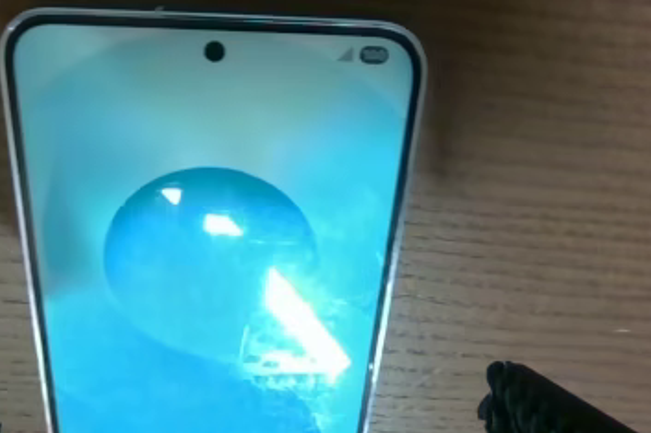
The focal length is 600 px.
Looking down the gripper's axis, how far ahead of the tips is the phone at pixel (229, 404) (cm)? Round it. 2
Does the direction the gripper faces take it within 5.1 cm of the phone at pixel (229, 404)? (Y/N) Y
